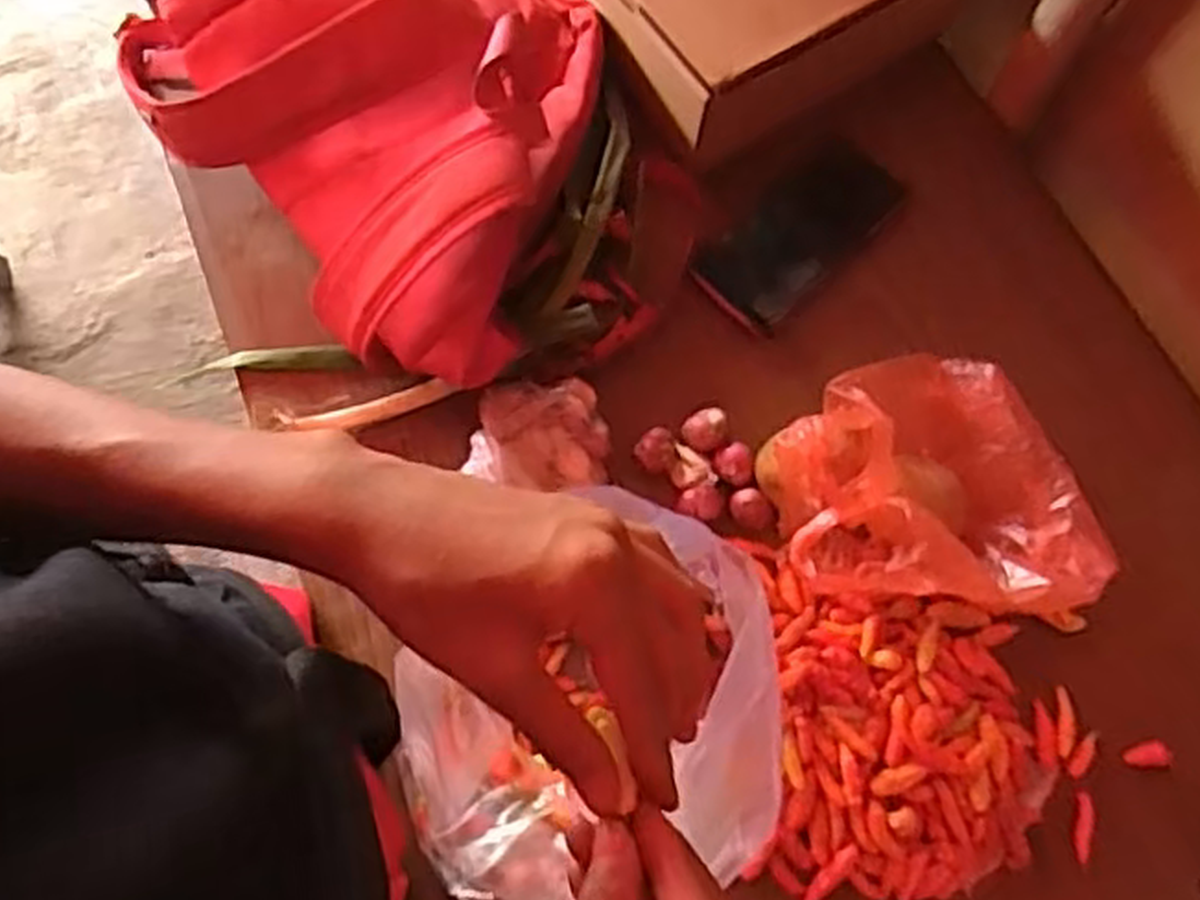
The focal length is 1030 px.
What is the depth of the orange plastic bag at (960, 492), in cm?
62.2
